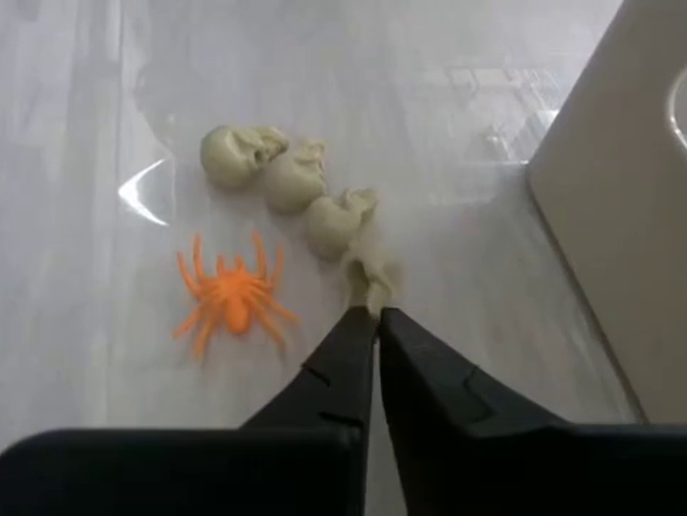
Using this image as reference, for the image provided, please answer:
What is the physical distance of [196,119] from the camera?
0.142 m

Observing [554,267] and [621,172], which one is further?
[554,267]

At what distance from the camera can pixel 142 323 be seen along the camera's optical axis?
10.8 cm

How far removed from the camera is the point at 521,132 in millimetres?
168

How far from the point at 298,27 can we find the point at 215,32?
3.1 centimetres

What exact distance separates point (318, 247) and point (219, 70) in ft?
0.252

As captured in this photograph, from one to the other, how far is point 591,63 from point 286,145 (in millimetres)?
85

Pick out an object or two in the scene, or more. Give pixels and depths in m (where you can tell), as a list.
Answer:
- orange spider (229,303): 0.112 m
- tan skull string (369,284)

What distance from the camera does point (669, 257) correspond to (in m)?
0.104

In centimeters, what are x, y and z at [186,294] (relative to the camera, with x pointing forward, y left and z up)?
(11.3, 3.8, -0.9)

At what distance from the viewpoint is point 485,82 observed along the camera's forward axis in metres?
0.180

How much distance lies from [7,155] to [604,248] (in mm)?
162

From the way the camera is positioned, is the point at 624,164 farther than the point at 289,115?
No

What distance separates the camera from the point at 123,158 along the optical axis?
0.427 feet

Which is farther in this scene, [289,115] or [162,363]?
[289,115]

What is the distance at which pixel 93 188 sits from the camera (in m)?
0.123

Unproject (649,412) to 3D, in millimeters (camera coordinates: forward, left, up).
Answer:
(117, -78, -39)

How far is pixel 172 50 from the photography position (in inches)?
6.15
